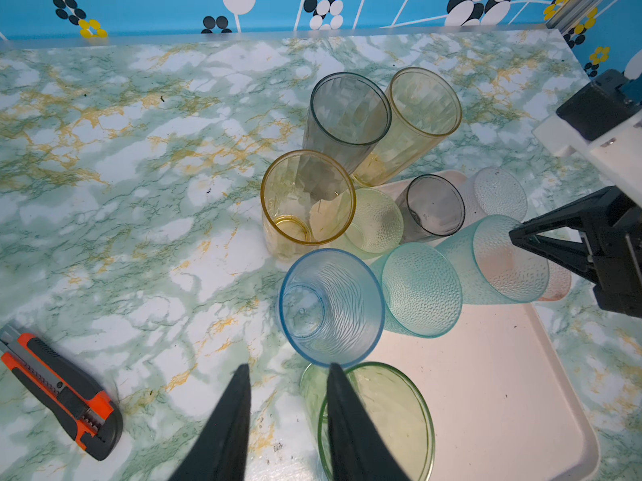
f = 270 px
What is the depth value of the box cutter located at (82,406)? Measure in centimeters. approx. 26.2 centimeters
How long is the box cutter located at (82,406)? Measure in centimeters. approx. 16.4 centimeters
